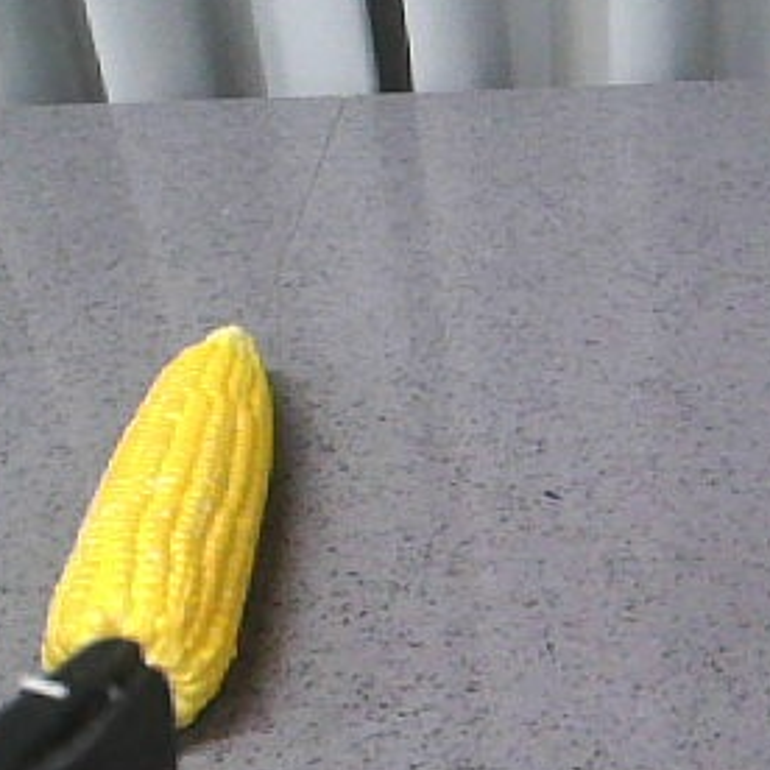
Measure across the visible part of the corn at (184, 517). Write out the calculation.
Actual span ≈ 4.7 cm
Edges: (101, 484), (254, 545)
Span in the image = √((254 − 101)² + (545 − 484)²) = 165 px
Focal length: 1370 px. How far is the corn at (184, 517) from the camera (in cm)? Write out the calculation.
Depth = focal length × actual span / span in the image = 1370 × 4.7 / 165 = 39.0 cm
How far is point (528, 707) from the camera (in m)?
0.385
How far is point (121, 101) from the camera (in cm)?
77.9
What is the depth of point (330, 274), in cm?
60.0
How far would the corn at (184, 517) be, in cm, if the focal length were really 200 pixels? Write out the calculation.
Depth = focal length × actual span / span in the image = 200 × 4.7 / 165 = 5.7 cm
